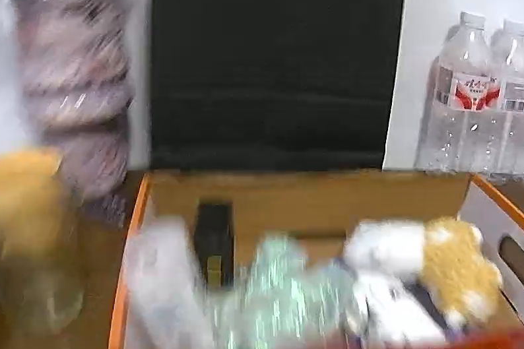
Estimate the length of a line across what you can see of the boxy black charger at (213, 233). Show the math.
Physical size ≈ 7.3 cm
Edge pixels: (213, 200), (213, 288)
Size in the image = 288 − 200 = 88 px
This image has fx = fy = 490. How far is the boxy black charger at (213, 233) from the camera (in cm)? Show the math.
Depth = focal length × physical size / size in the image = 490 × 7.3 / 88 = 40.6 cm
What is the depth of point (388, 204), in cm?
47.8
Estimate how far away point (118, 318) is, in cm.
26.8
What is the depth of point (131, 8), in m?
0.516
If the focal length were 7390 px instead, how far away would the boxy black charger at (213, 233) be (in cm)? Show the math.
Depth = focal length × physical size / size in the image = 7390 × 7.3 / 88 = 613.0 cm
